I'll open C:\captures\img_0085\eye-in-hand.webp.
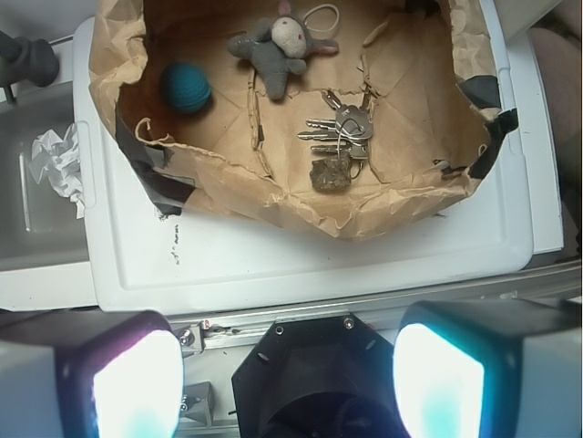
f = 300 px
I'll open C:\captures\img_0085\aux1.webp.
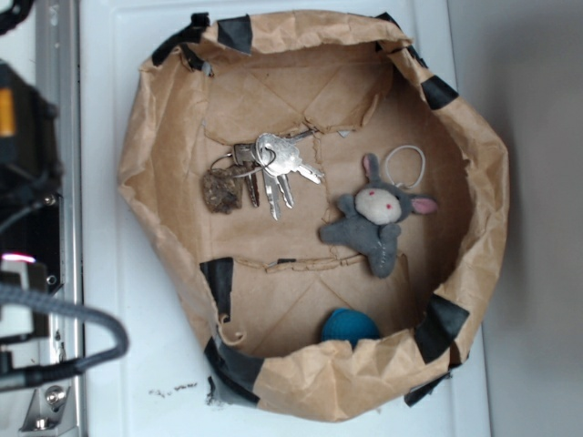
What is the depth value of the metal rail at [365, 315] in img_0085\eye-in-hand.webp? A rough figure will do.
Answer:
11 inches.
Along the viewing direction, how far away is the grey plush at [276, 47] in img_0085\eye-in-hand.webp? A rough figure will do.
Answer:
9 inches.
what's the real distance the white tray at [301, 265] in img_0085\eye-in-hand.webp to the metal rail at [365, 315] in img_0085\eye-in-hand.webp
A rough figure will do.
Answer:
3 inches.
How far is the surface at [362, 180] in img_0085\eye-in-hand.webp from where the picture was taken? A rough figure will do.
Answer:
11 inches.
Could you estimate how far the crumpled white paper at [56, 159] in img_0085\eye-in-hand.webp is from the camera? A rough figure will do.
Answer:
12 inches.
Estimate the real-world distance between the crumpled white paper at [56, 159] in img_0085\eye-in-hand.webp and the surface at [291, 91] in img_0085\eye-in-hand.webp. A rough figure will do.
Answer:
10 inches.
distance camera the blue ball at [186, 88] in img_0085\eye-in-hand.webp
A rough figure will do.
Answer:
9 inches.
